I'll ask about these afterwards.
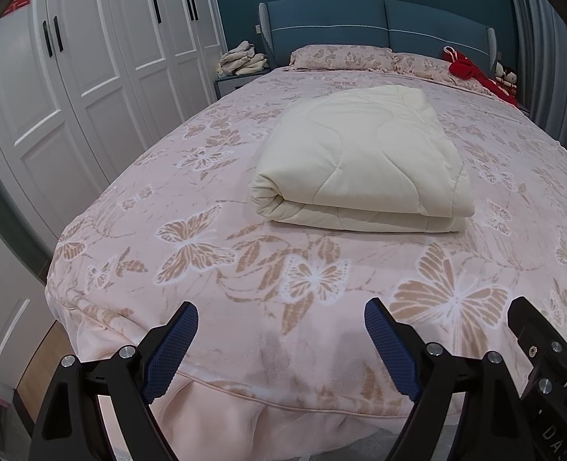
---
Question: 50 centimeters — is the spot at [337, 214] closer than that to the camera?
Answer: Yep.

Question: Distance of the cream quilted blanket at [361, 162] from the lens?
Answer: About 21.2 centimeters.

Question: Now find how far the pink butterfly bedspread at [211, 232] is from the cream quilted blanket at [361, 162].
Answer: About 19.5 centimeters.

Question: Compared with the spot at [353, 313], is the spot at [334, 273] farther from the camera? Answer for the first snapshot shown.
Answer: Yep.

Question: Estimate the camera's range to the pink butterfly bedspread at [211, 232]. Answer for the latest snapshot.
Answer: About 29.0 centimeters.

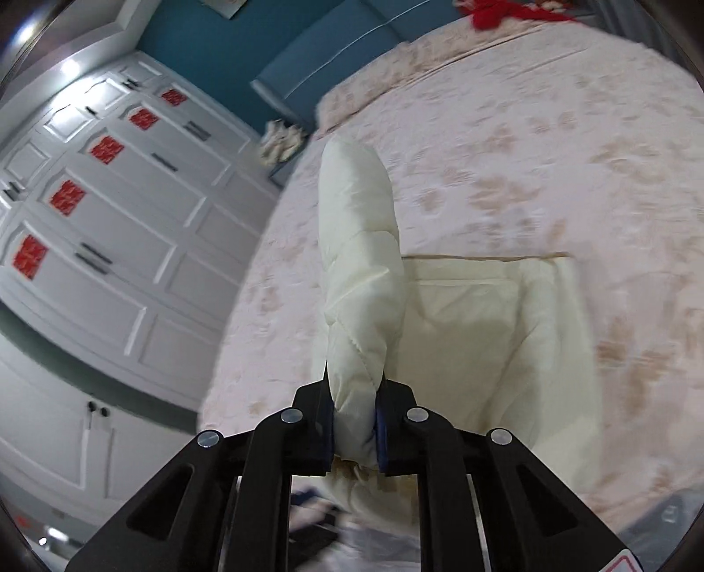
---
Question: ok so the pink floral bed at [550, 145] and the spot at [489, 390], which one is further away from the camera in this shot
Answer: The pink floral bed at [550, 145].

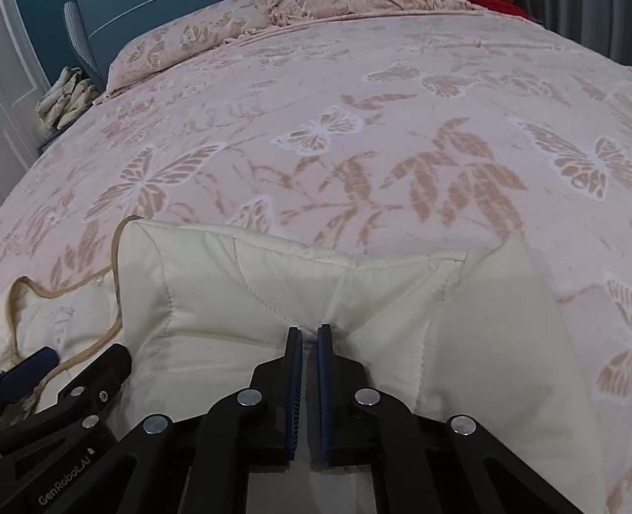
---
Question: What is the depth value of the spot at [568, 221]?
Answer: About 12.6 centimeters.

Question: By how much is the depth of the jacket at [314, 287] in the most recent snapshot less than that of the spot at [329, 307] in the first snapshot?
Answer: 7.7 centimeters.

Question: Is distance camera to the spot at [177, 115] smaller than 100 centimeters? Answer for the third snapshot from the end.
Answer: Nope.

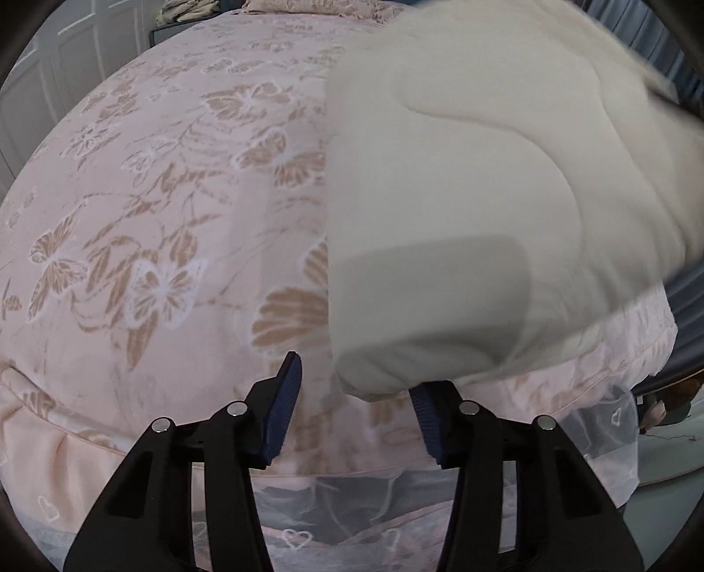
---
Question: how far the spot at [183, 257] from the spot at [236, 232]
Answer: About 4.7 centimeters.

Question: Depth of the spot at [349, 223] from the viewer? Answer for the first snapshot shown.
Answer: About 25.6 centimeters.

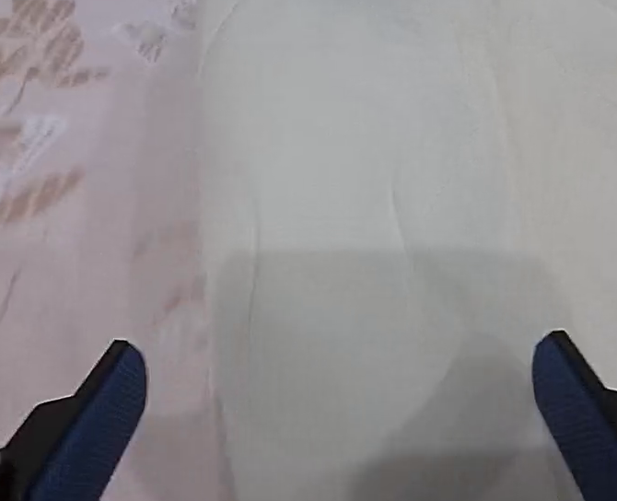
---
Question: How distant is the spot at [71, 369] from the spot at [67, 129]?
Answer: About 13.8 centimeters.

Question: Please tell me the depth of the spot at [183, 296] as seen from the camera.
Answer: About 24.4 centimeters.

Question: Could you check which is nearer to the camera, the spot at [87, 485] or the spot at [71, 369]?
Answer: The spot at [87, 485].

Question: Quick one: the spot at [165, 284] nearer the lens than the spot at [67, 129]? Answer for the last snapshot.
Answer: Yep.

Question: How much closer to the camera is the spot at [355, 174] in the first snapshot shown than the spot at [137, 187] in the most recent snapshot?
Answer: 5.8 centimeters.

